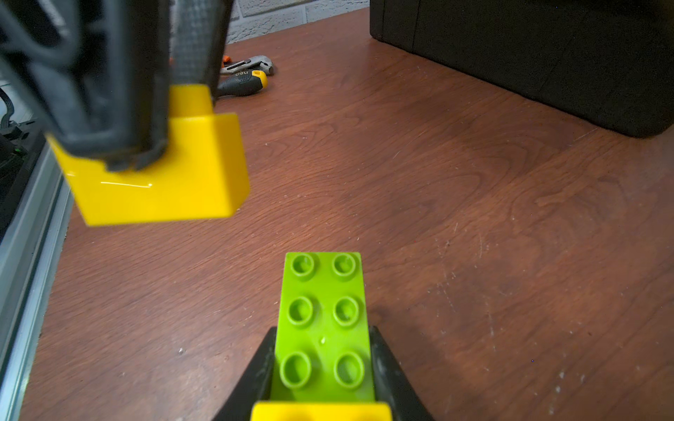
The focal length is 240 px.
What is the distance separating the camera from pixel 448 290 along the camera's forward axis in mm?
144

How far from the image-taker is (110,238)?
0.197 meters

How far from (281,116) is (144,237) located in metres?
0.184

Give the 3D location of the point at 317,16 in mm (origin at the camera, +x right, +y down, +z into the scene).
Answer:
(-20, -421, 562)

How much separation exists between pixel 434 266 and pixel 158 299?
0.186 metres

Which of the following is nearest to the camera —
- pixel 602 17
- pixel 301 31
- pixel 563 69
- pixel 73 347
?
pixel 73 347

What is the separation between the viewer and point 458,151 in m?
0.222

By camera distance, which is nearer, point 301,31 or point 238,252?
point 238,252

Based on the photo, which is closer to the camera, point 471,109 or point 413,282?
point 413,282

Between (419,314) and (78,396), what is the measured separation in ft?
0.642

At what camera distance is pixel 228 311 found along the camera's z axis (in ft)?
0.495

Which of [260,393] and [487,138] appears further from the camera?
[487,138]

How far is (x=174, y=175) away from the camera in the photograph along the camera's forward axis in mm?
55

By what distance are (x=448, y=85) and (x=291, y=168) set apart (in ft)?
0.746

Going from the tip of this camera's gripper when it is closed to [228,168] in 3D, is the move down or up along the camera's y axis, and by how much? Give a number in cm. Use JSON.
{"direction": "up", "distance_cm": 5.9}

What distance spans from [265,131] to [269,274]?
0.168m

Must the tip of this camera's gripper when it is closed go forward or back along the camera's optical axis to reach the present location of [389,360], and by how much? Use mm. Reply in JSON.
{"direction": "back", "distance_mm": 21}

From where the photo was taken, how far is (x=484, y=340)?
12.6 centimetres

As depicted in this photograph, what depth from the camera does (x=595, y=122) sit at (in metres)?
0.224

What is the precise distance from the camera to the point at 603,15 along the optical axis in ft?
0.609

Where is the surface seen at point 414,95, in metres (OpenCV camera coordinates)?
(0.109, -0.127, 0.291)

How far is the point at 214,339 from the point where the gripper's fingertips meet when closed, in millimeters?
85

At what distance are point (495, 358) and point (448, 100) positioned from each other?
0.817 feet

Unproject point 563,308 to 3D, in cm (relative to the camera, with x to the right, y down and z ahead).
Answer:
(13.3, 5.3, 13.2)

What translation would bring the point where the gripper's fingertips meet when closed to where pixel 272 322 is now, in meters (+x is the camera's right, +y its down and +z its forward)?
(-0.033, 0.015, 0.048)

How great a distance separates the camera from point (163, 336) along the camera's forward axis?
145 mm

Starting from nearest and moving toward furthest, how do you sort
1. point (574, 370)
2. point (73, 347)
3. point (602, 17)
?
point (574, 370), point (73, 347), point (602, 17)
